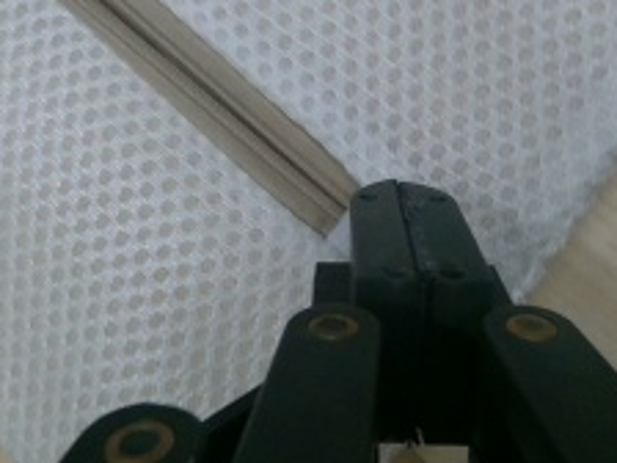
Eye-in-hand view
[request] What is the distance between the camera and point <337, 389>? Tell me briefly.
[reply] Approximately 0.056 metres.
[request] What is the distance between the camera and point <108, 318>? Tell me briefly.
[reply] Approximately 0.127 metres.
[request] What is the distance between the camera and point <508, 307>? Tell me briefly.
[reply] Approximately 0.068 metres.
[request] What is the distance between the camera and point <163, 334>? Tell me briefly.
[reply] Approximately 0.116 metres.
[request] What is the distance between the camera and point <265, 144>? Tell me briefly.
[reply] Approximately 0.111 metres.
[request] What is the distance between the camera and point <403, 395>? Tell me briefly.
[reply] Approximately 0.071 metres.
